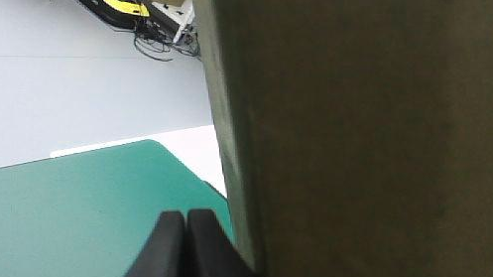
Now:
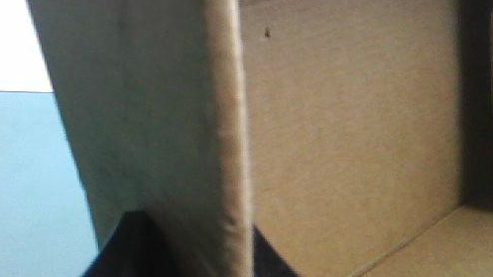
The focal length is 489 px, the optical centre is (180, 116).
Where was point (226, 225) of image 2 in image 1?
moved
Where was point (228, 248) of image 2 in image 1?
moved
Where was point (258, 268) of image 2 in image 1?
on the gripper
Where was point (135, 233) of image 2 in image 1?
on the gripper
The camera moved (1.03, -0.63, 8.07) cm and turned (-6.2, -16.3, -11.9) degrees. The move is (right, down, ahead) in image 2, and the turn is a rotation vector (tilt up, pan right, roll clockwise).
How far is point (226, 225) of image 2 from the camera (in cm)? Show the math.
Same point in image 1: it moved, so can't triangulate
Estimated depth ≈ 8.3 cm
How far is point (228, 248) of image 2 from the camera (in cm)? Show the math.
Same point in image 1: it moved, so can't triangulate
Estimated depth ≈ 8.4 cm
